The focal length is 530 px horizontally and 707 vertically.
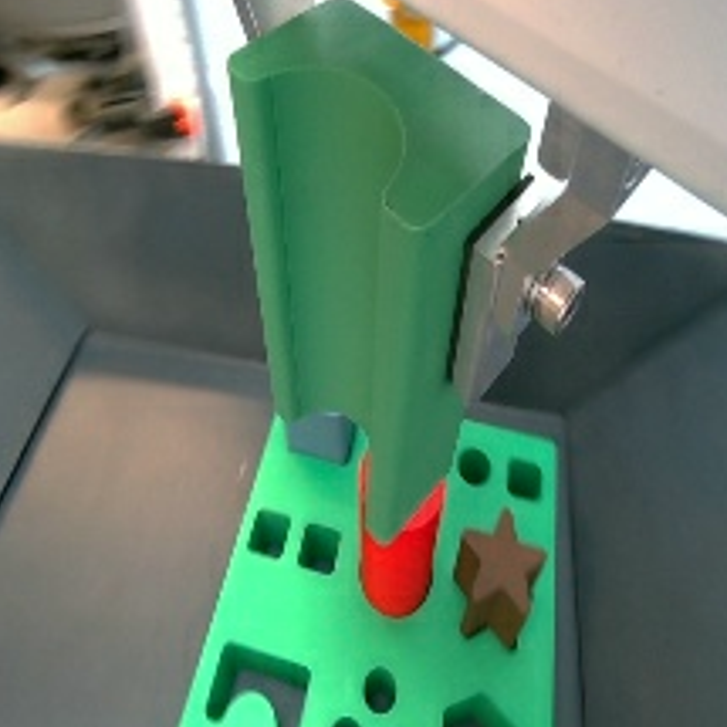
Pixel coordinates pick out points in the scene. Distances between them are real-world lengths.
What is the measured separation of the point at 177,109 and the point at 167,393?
199mm

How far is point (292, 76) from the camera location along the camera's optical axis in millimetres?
124

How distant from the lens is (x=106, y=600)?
0.417 metres

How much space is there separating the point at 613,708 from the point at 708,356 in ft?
0.699

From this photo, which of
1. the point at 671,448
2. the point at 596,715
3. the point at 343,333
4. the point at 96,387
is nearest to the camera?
the point at 343,333

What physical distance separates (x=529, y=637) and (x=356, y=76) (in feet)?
1.049

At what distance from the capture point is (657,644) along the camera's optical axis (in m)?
0.351

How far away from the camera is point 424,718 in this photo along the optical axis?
1.079ft

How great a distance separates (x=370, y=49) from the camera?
12.5 cm

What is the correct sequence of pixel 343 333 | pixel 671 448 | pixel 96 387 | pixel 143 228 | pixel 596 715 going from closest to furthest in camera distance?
pixel 343 333 < pixel 596 715 < pixel 671 448 < pixel 143 228 < pixel 96 387

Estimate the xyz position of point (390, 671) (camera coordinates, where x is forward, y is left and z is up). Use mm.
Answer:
(343, -18, -152)

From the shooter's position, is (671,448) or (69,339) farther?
(69,339)

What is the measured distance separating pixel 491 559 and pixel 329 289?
0.217 meters

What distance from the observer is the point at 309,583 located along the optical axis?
0.372 m

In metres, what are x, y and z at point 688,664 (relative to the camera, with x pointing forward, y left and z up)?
(0.331, -0.207, -0.144)

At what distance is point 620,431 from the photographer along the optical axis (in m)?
0.443

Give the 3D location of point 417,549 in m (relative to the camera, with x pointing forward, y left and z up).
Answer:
(0.302, -0.031, -0.080)

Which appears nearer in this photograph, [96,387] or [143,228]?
[143,228]

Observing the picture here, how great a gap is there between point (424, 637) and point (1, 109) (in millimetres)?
1914

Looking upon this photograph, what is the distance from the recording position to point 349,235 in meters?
0.147

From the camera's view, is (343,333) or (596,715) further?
(596,715)

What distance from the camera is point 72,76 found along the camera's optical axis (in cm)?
160.1

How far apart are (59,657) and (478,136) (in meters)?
0.433
